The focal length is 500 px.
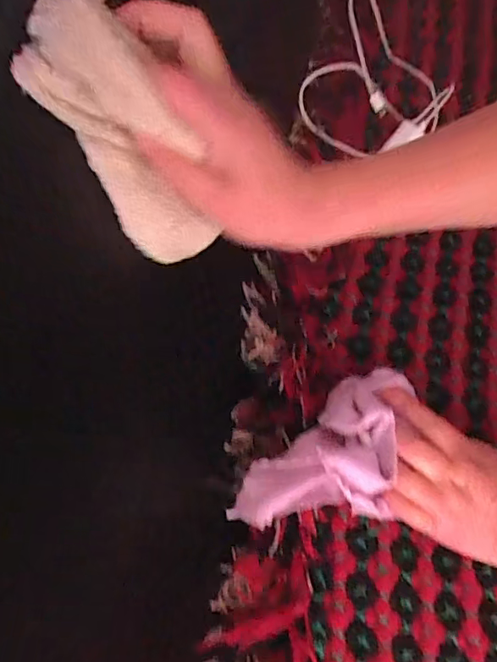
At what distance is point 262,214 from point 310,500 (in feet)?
0.73

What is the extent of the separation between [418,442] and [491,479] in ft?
0.20

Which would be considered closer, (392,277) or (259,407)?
(259,407)

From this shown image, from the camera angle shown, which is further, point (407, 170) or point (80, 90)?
point (407, 170)

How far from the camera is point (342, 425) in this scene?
39.8 cm

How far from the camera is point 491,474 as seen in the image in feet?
1.23

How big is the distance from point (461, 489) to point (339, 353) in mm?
156

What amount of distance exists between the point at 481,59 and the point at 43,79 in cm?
60.3

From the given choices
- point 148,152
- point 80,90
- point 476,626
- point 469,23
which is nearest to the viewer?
point 80,90

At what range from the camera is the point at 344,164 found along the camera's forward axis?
32.6cm

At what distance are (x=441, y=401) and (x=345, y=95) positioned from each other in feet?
1.15

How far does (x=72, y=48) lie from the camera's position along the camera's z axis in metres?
0.25

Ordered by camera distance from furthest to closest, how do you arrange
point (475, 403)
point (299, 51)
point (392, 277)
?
1. point (299, 51)
2. point (392, 277)
3. point (475, 403)

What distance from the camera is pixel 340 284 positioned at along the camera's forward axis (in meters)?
0.49

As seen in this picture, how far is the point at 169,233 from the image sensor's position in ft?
1.02

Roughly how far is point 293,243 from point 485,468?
23.5 cm

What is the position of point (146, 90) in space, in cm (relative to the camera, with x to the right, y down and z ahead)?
(-5.2, -12.4, 27.0)

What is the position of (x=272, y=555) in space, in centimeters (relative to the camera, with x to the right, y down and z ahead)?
(1.9, 17.5, 37.5)

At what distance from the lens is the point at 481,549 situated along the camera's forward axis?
1.252ft

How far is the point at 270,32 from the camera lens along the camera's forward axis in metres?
0.92

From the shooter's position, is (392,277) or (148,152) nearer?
(148,152)

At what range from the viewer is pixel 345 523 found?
15.66 inches

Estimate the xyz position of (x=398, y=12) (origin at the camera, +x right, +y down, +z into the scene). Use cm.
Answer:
(18.5, -38.9, 62.9)
